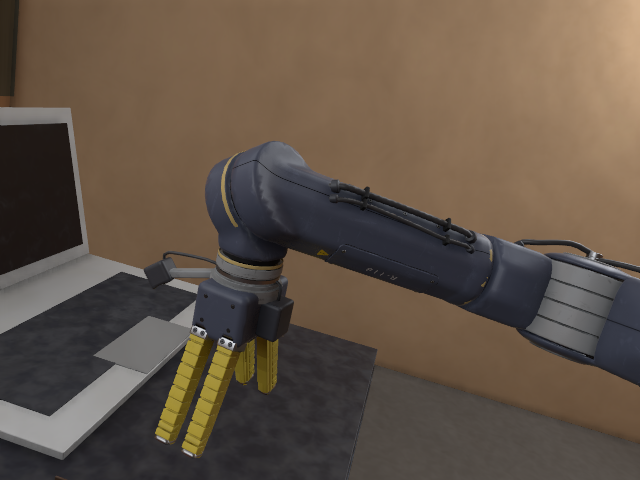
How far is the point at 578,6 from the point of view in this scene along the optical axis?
2.330m

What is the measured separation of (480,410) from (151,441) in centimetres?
216.5

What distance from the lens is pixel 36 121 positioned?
1342 millimetres

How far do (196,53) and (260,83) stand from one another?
0.366 m

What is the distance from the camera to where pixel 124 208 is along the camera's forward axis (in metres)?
3.011

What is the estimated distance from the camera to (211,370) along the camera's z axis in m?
0.488

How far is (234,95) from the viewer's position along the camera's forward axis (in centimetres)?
273.3

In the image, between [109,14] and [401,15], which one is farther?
[109,14]

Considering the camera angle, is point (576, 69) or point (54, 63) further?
point (54, 63)

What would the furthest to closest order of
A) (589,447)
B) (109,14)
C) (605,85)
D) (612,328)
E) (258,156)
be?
(109,14) > (589,447) > (605,85) > (612,328) > (258,156)

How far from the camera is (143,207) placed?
2985 millimetres

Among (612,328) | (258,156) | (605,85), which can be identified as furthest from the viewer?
(605,85)

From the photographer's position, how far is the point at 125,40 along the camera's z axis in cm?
278.4

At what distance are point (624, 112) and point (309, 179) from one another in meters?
2.396

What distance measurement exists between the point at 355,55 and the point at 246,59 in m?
0.547

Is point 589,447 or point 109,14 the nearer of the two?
point 589,447

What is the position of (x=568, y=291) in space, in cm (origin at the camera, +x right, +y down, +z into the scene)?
(24.1, 5.0, 52.2)

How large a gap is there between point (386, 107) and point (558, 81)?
77.4cm

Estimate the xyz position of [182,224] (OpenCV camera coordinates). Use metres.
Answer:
(-0.756, -0.085, 2.960)

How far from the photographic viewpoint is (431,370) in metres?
2.858

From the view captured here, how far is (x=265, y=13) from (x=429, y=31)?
2.595 feet

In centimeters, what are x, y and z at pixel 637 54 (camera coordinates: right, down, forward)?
(137.2, -80.1, 232.6)

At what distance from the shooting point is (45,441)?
0.827 meters
